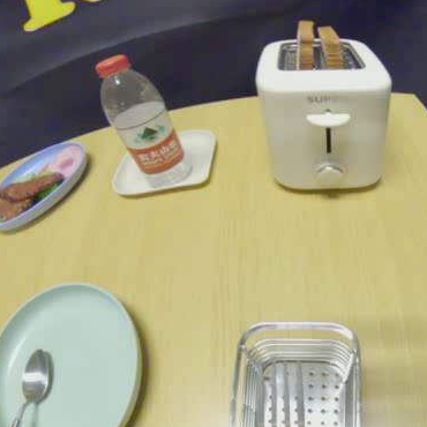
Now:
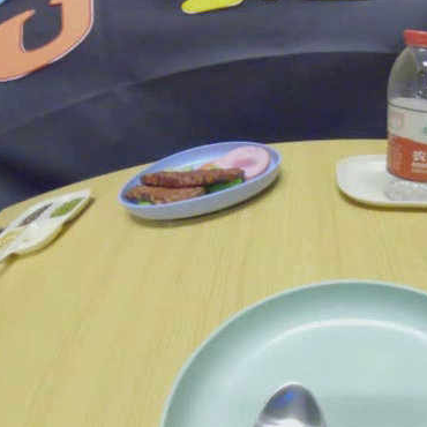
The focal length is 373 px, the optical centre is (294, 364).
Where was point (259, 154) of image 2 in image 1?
[77, 153]
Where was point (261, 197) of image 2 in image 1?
[67, 197]
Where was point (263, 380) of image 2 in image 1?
[27, 348]
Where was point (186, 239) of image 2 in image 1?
[17, 245]
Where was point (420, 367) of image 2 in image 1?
[93, 336]
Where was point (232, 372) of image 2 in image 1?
[15, 346]
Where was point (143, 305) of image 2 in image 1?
out of view
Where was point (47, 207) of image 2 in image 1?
out of view
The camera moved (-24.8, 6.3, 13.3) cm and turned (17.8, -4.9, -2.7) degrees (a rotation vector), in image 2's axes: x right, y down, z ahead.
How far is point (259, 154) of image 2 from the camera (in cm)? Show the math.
In image 1: (77, 153)
Lens distortion: too large to triangulate
Depth ≈ 42.2 cm
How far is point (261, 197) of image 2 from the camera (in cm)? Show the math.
In image 1: (67, 197)
Lens distortion: too large to triangulate
Depth ≈ 38.1 cm
